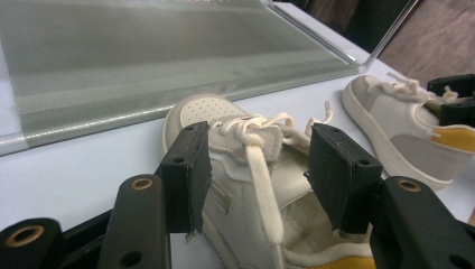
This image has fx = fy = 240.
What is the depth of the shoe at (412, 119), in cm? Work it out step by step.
True size ≈ 10.6 cm
Edges: (388, 83), (452, 179)
Apparent size = √((452 − 388)² + (179 − 83)²) = 115 px
Depth = focal length × true size ÷ apparent size = 240 × 10.6 ÷ 115 = 22.1 cm
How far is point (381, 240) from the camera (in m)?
0.066
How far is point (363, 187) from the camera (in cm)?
7.2
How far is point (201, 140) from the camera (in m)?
0.091
